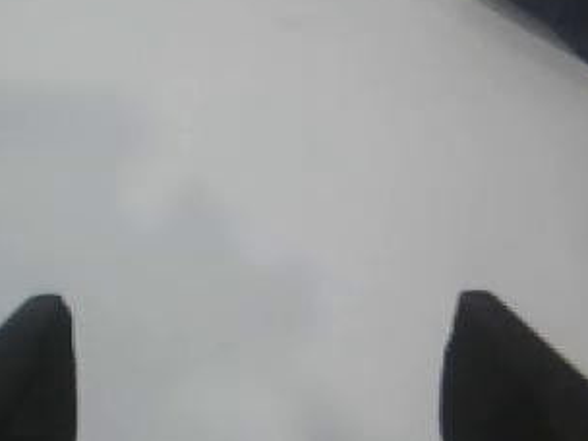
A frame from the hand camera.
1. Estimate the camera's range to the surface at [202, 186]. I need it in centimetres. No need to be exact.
Around 42 centimetres.
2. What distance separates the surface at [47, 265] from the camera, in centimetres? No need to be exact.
Around 40 centimetres.
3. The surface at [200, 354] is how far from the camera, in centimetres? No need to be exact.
Around 38 centimetres.
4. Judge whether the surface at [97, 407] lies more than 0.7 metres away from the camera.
No.
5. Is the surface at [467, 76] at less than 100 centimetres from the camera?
Yes.
